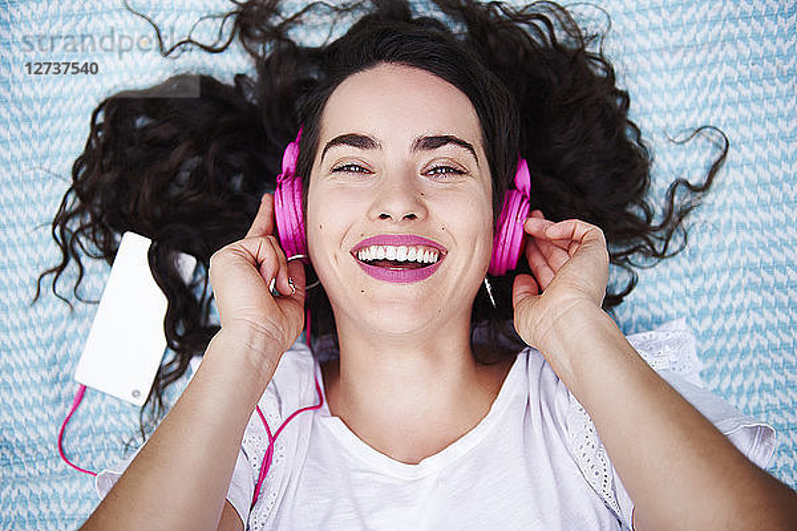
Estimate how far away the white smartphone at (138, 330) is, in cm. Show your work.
Opposite edges: (149, 239), (95, 390)
Real size across the line of sight ≈ 12.2 cm
Size in the image = √((149 - 95)² + (390 - 239)²) = 160 px
Focal length ≈ 1220 px
Distance = focal length · real size / size in the image = 1220 · 12.2 / 160 = 93.0 cm
